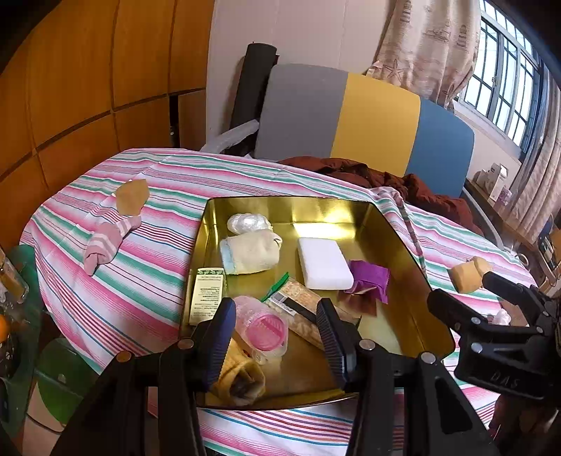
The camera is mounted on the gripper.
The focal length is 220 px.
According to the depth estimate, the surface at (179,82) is seventy-five centimetres from the camera.
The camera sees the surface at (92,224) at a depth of thirty centimetres.
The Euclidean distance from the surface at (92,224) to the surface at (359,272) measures forty-five centimetres.
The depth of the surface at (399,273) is twenty-six centimetres.
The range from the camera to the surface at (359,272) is twenty-five centimetres.
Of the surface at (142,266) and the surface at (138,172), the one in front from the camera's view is the surface at (142,266).
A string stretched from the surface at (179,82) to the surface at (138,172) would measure sixty-nine centimetres.
